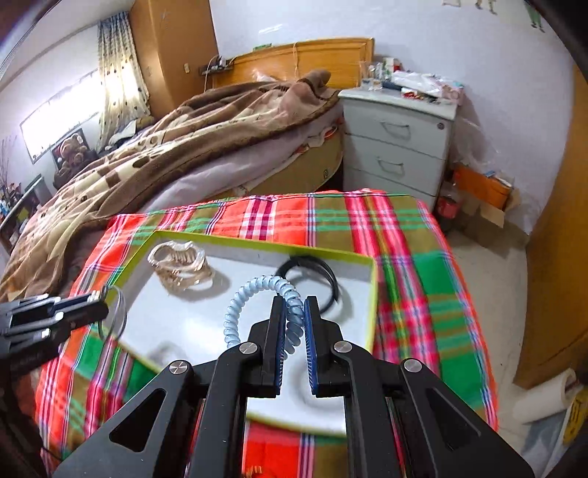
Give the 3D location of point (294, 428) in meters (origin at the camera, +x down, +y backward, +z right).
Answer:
(0.139, -0.132, 0.001)

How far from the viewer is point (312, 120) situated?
61.8 cm

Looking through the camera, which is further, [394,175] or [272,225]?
[394,175]

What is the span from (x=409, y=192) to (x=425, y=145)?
0.191 meters

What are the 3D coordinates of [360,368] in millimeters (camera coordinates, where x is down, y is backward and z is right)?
(42, -67, 23)

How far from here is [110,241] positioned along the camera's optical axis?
0.322 m

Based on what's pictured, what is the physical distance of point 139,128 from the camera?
166.7 cm

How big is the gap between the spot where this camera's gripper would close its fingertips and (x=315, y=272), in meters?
0.105

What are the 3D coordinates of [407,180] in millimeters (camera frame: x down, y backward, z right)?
(-237, -705, 408)

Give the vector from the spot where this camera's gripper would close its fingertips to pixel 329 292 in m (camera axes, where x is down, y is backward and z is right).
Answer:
(0.007, -0.084, 0.034)

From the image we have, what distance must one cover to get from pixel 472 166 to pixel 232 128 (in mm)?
937

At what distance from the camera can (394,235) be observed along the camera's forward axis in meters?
0.252

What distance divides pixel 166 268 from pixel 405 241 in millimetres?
273

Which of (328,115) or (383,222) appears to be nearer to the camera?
(383,222)

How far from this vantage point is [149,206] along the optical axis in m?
0.471

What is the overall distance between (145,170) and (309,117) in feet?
1.651

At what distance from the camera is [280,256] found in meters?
0.231

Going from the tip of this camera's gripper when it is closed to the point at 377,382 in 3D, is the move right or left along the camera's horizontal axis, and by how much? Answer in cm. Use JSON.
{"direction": "right", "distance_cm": 2.6}

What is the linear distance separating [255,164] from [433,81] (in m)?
0.781

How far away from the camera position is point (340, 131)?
782 mm

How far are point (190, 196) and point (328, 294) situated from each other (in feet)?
1.494

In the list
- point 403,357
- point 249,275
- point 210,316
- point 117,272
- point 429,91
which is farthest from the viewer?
point 429,91

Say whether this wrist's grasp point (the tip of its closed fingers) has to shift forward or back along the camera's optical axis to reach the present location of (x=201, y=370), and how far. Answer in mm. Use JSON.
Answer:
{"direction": "back", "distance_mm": 59}

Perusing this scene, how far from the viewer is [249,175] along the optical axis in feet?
1.961

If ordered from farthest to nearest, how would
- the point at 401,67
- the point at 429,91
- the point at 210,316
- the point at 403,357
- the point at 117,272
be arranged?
1. the point at 401,67
2. the point at 429,91
3. the point at 117,272
4. the point at 210,316
5. the point at 403,357

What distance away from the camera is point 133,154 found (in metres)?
0.787

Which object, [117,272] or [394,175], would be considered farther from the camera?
[394,175]
